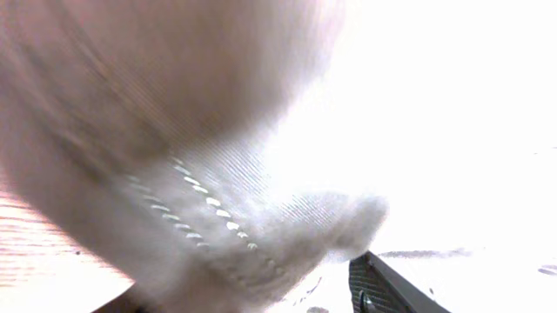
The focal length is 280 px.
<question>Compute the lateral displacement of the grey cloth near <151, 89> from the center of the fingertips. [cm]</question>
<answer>left 4.3 cm</answer>
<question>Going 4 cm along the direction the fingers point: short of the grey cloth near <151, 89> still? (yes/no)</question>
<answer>no</answer>
